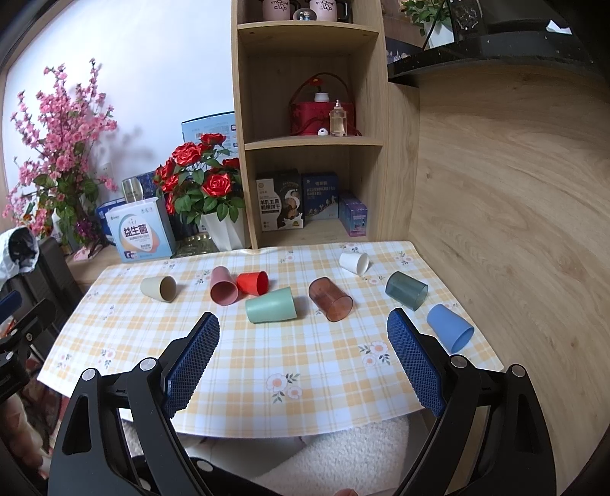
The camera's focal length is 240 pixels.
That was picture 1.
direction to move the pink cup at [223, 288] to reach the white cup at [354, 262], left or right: right
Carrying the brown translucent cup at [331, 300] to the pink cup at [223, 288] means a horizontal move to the left in the frame.
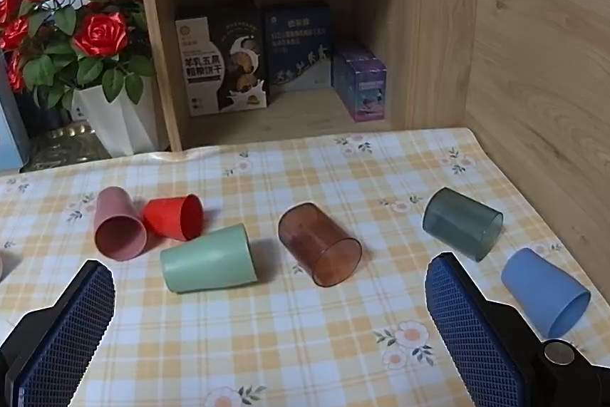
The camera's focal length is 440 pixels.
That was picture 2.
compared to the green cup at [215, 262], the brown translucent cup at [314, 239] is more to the right in this shot.
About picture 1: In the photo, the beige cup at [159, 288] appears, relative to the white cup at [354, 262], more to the left.
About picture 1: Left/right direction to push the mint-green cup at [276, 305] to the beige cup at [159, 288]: left.
